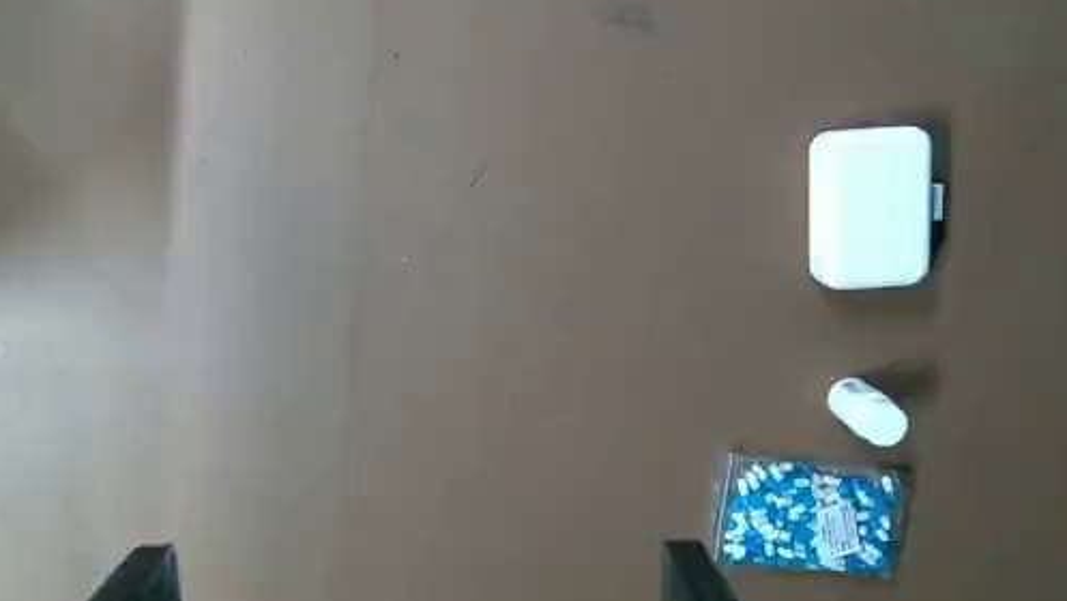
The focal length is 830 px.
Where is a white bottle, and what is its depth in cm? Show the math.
Position in the image: (864, 406)
Edges: (831, 388), (904, 436)
Size in the image = √((904 - 831)² + (436 - 388)²) = 87 px
True size ≈ 5.9 cm
Depth = focal length × true size / size in the image = 830 × 5.9 / 87 = 56.3 cm
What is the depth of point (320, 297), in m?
0.595
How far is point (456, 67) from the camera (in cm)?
56.9
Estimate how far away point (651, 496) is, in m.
0.619
